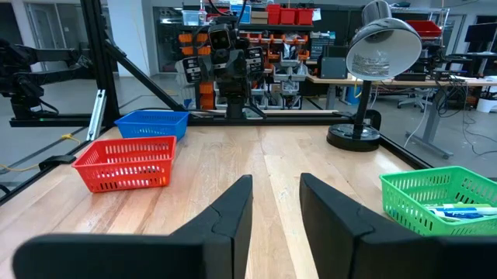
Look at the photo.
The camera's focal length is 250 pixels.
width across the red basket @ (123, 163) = 0.142 m
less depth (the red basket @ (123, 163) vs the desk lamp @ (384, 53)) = the red basket
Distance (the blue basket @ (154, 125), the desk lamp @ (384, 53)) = 0.518 m
